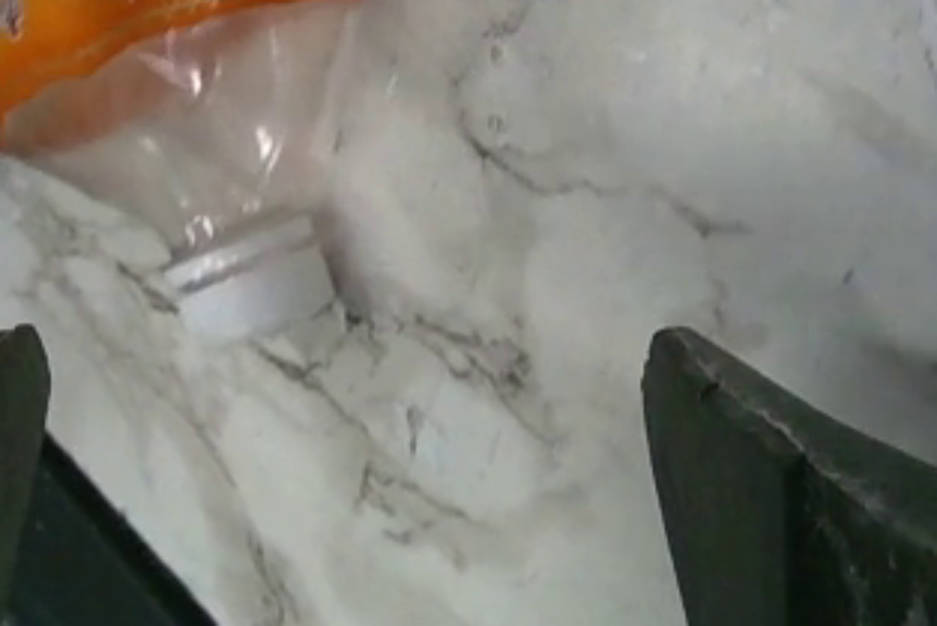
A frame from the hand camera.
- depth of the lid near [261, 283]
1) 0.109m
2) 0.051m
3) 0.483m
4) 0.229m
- 4
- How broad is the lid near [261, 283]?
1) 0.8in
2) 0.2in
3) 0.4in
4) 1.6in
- 1
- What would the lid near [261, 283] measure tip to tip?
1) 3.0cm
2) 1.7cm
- 1
